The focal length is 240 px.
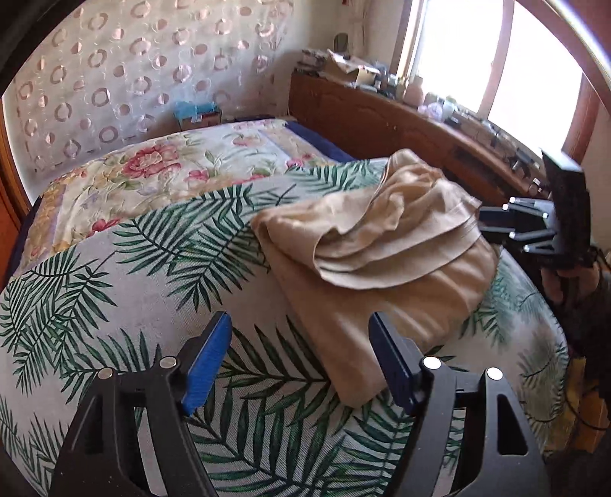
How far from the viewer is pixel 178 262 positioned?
178 millimetres

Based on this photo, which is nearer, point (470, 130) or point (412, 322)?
point (412, 322)

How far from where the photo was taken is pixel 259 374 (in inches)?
5.25

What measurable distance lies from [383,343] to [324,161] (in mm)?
914

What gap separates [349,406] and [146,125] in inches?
75.92

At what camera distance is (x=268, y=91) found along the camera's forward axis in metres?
1.607

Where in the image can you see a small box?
(196, 114)

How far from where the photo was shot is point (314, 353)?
0.486ft

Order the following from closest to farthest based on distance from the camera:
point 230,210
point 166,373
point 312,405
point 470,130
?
point 166,373
point 312,405
point 230,210
point 470,130

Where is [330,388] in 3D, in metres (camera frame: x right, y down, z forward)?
(0.020, 0.084, 0.133)

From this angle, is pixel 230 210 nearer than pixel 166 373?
No

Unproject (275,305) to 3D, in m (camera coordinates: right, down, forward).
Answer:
(-0.017, 0.035, 0.168)

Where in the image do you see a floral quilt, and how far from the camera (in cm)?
(152, 168), 74.7 cm

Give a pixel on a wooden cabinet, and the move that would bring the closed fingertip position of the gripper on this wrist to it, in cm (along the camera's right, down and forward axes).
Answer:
(401, 122), offset (58.1, -79.6, 96.5)

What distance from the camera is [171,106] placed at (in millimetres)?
1283

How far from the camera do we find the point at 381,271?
0.532ft

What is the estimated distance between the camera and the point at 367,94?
1176 millimetres

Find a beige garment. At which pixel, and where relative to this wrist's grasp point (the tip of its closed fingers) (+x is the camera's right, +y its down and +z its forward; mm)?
(377, 260), offset (56, -32, 32)

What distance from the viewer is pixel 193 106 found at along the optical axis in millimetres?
1317

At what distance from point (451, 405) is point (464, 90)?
6.128ft

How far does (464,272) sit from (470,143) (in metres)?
1.226

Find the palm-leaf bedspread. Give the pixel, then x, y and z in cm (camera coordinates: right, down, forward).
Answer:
[152,267], at (-12.3, 0.9, 17.0)
